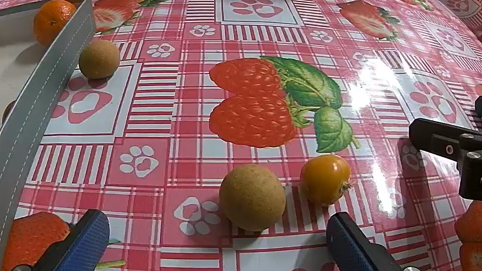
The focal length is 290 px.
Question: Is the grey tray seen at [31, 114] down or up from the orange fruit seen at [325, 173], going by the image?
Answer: up

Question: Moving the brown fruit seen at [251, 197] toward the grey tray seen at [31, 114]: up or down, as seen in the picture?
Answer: up

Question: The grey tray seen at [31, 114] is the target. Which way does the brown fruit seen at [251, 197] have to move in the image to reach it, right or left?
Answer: left

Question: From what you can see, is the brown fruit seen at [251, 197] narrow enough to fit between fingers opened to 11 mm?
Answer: No.

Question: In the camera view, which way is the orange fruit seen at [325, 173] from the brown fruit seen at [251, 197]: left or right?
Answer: right

